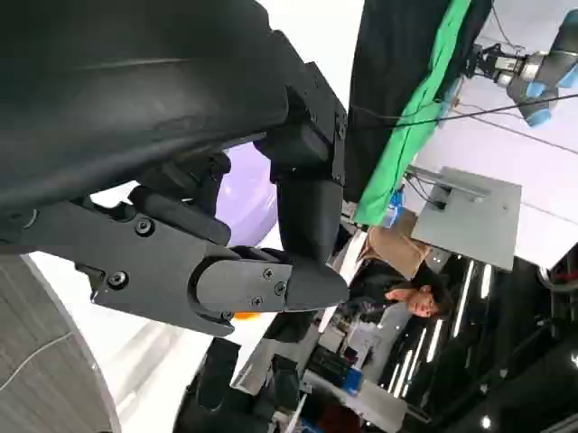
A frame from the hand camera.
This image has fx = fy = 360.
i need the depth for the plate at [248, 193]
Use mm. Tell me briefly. The z-distance from the camera to the plate at [248, 193] is 414mm.
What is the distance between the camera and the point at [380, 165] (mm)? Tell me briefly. Seen from the camera, the point at [380, 165] lies at a depth of 898mm.
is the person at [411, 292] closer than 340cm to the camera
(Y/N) Y.
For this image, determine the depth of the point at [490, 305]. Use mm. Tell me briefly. In this image, the depth of the point at [490, 305] is roughly 4603mm.
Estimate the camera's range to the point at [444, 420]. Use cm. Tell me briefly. From the lens, the point at [444, 420] is about 432.8cm away.
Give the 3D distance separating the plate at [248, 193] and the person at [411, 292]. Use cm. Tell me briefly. Measured in 3D, the distance from the plate at [248, 193] to the person at [411, 292] is 159.7cm.
